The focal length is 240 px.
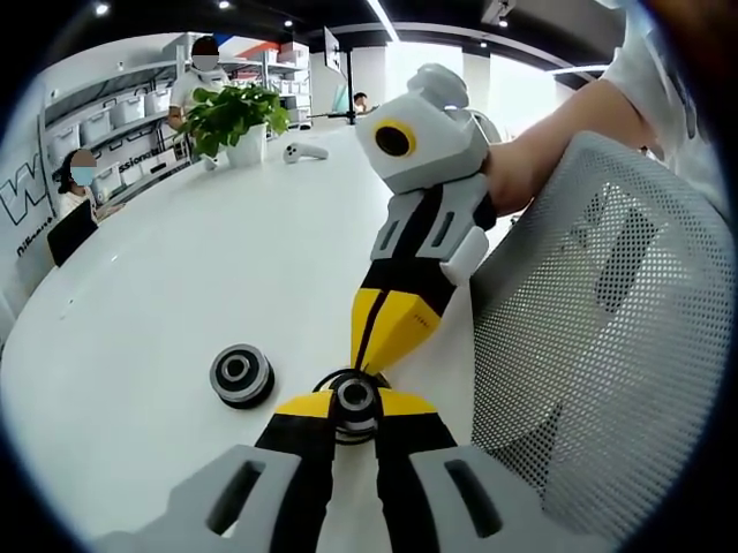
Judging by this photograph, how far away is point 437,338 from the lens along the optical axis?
176 mm

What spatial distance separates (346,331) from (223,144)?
0.72 m

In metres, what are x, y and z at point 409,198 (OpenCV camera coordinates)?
(0.033, -0.061, 0.171)

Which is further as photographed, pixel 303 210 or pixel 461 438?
pixel 303 210

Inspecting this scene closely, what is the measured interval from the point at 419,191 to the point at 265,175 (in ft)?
1.64

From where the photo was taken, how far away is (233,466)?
46 millimetres

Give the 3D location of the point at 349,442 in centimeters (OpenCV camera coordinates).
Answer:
(-0.9, 9.3, 11.8)

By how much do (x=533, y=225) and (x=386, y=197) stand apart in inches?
9.90

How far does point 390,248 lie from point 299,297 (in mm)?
98

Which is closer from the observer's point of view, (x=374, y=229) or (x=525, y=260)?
(x=525, y=260)

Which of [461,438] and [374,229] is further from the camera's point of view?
[374,229]

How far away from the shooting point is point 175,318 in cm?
18.4

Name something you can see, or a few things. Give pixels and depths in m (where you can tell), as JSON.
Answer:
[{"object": "black rubber ring", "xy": [324, 379]}, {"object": "free wheel", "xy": [242, 375], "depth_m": 0.128}, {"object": "grey mesh chair", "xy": [600, 347]}]

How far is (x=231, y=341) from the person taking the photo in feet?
0.56

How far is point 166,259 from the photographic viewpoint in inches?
10.34

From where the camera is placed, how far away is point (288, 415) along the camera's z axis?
0.269ft

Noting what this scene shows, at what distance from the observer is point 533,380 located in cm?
12.8

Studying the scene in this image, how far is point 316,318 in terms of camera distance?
191mm
